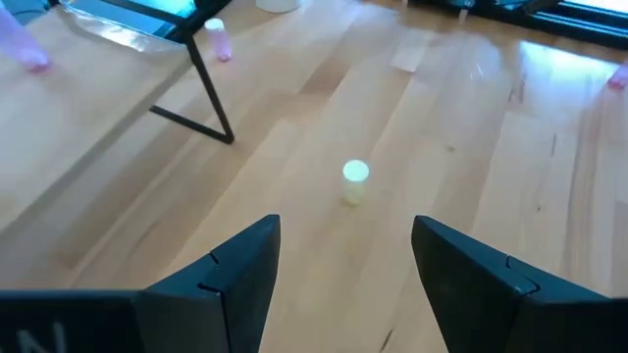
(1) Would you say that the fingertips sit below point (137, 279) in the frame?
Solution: no
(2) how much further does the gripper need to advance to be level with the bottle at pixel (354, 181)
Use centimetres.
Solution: about 22 centimetres
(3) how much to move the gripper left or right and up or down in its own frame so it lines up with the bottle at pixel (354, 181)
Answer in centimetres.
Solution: 3 centimetres to the right, 6 centimetres down
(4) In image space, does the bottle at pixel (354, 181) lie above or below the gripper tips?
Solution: above
